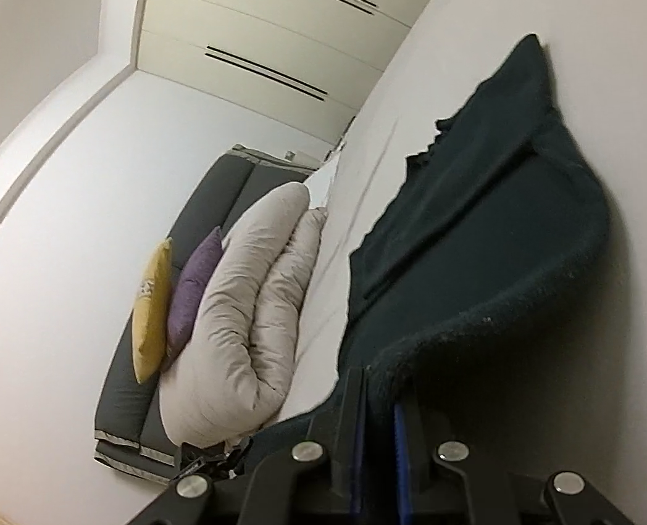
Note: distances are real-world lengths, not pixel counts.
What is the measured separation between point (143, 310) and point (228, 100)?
208.3 centimetres

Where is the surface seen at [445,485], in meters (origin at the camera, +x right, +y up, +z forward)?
(0.025, -0.048, 0.068)

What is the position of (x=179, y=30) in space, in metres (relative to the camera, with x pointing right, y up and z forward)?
(-1.095, 1.664, 2.228)

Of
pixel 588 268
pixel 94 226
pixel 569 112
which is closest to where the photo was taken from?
pixel 588 268

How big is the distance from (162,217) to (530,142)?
6.985 ft

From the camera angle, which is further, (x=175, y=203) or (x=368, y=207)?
(x=175, y=203)

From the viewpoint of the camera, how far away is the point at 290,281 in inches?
43.81

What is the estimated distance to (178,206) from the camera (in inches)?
83.76

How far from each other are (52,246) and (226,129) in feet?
4.60

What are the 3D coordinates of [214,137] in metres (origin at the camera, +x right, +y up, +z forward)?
(-0.767, 0.852, 2.440)

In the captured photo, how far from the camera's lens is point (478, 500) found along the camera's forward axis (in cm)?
5.9

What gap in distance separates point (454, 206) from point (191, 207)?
1.87m

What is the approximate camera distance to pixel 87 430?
1.38m

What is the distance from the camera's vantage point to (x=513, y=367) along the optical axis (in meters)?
0.21

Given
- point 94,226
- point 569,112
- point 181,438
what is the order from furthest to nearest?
point 94,226, point 181,438, point 569,112

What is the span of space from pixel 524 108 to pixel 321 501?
0.33 m

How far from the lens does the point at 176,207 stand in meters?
2.12

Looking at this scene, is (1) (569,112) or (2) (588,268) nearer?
(2) (588,268)

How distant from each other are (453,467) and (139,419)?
1.64 meters

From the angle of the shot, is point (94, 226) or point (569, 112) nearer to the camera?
point (569, 112)

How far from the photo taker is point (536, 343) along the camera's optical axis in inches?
7.78

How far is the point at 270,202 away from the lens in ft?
4.20

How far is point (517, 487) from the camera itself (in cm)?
6.3
